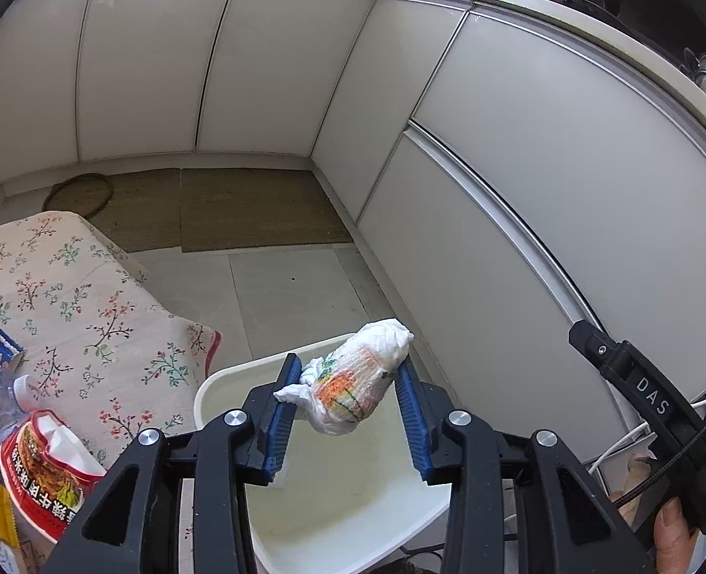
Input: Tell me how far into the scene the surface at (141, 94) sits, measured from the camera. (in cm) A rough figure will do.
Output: The camera is 51 cm from the surface at (141, 94).
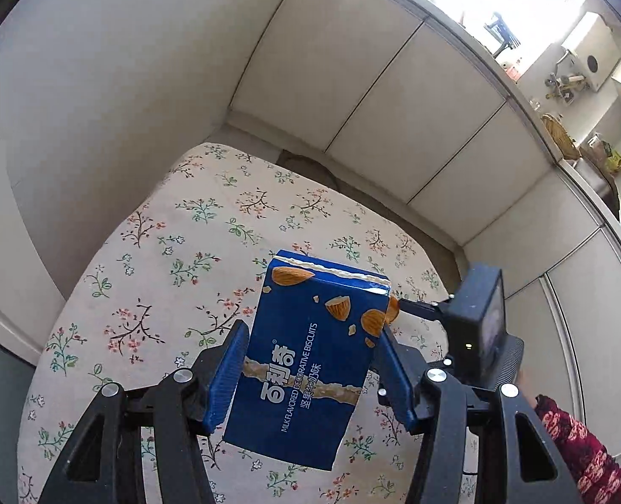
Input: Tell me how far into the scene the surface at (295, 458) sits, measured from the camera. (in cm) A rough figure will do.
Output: The camera is 9 cm from the surface at (295, 458).
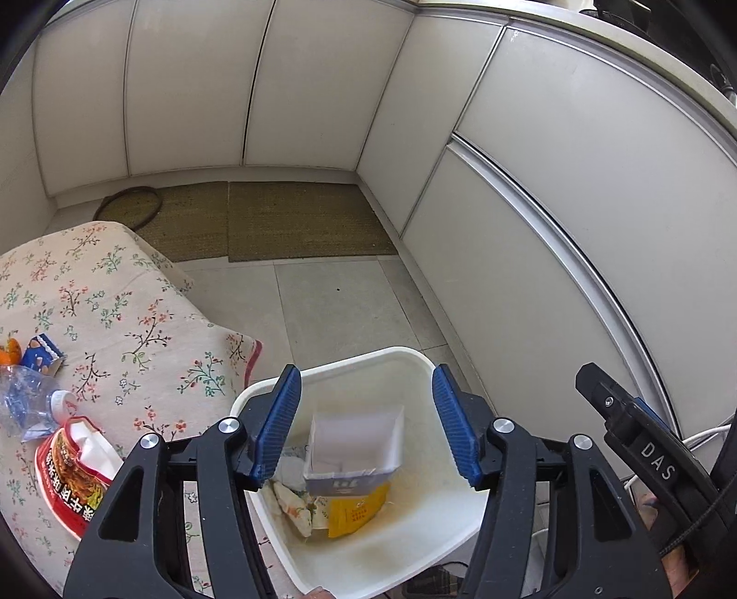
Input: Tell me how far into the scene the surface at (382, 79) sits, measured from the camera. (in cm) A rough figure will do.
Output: The camera is 67 cm from the surface at (382, 79).
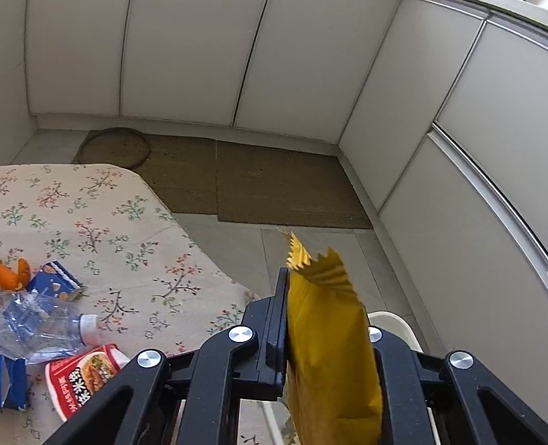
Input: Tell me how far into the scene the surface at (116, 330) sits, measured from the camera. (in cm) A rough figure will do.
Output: The camera is 27 cm from the surface at (116, 330).
